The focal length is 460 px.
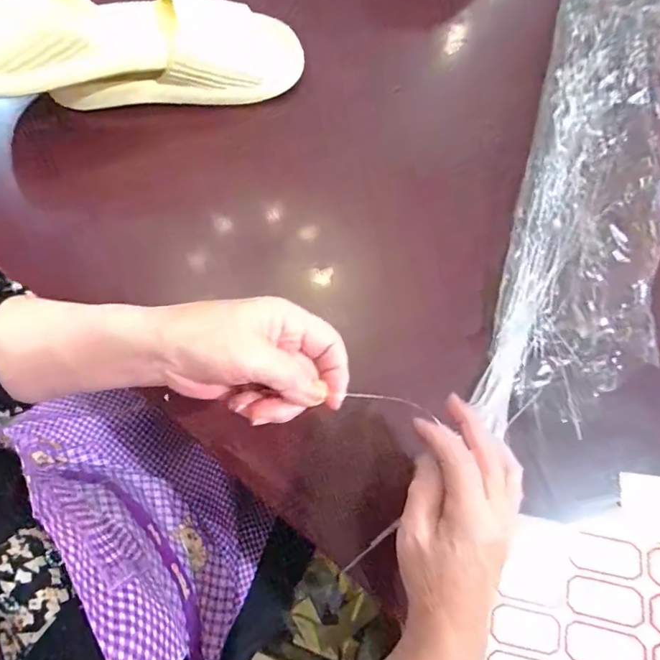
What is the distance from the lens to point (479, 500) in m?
0.273

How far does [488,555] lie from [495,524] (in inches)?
0.72

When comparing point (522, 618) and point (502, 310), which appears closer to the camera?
point (522, 618)

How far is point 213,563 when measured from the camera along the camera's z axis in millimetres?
491

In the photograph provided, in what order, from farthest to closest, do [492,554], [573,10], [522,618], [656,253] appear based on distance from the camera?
[573,10] > [656,253] > [522,618] > [492,554]

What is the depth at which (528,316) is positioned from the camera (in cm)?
43.4

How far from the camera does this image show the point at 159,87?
1.506 feet

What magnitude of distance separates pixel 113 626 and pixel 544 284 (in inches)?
16.91

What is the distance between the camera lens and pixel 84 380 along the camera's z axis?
0.287 m

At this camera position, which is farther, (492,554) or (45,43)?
(45,43)

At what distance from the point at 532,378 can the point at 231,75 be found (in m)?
0.408

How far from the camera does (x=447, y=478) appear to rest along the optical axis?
283 mm

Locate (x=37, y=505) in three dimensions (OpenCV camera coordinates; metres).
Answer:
(-0.164, 0.099, 0.230)

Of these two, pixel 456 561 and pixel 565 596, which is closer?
pixel 456 561

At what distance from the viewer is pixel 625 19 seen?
543 millimetres

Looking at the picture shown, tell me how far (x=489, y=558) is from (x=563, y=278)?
27.8 centimetres

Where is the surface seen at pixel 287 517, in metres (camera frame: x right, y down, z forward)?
(-0.057, 0.243, 0.560)

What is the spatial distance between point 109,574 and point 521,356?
36.9 centimetres

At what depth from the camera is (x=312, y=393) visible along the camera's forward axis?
0.265 m

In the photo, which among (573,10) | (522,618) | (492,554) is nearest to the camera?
(492,554)

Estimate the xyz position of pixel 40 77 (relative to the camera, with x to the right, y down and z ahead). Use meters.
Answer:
(-0.256, -0.219, 0.398)

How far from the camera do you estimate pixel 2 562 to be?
0.207 meters

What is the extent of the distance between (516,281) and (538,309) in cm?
3.2
